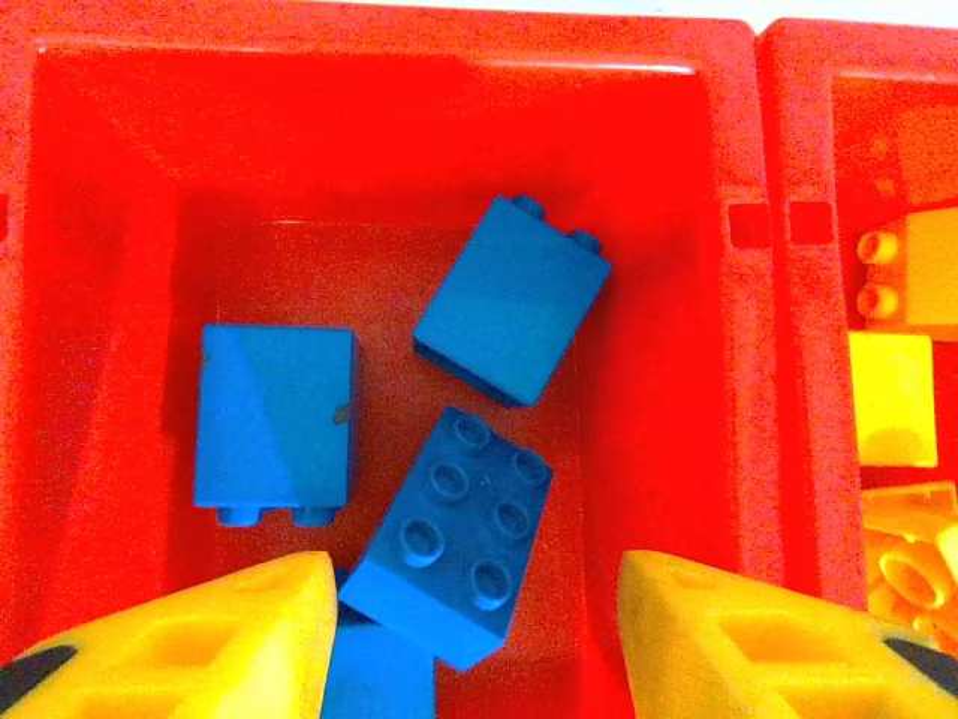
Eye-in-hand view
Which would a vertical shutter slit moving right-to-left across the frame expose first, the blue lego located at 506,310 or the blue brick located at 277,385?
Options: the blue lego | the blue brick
the blue lego
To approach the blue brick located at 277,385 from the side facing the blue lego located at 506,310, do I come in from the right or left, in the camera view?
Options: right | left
right
